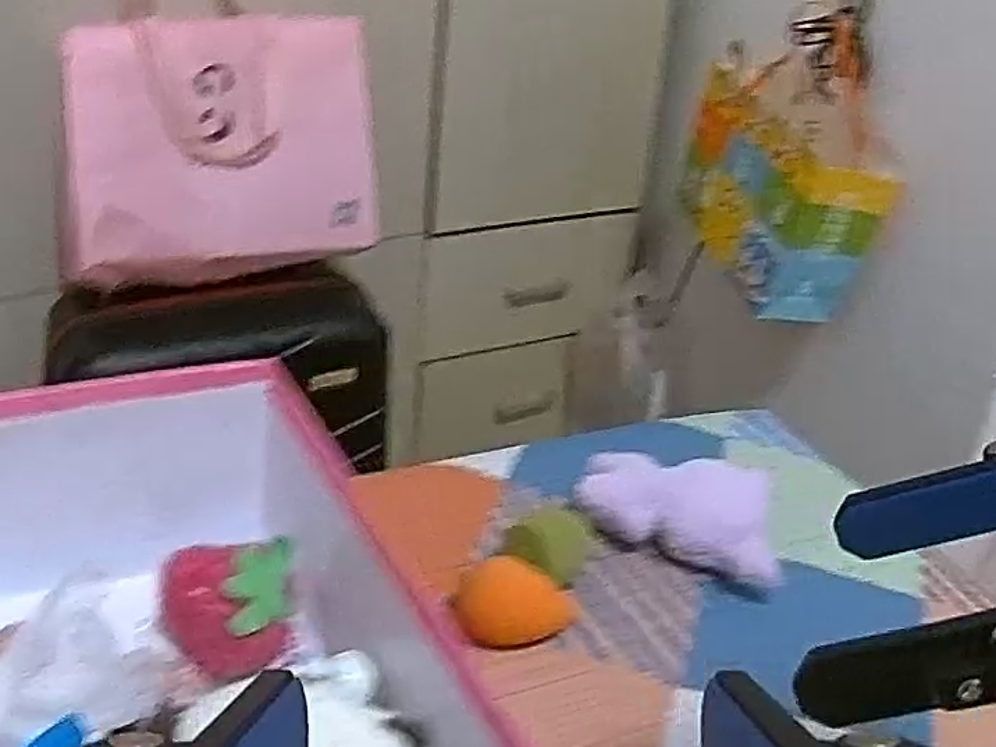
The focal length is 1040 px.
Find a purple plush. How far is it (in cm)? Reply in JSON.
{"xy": [692, 518], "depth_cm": 52.7}
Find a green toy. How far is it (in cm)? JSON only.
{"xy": [552, 545], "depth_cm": 49.7}
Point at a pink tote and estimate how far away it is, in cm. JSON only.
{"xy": [219, 149], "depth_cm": 99.9}
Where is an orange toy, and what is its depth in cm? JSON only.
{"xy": [511, 601], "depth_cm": 46.4}
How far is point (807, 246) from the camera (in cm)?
106.0
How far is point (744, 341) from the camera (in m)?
1.344
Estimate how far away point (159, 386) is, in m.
0.440
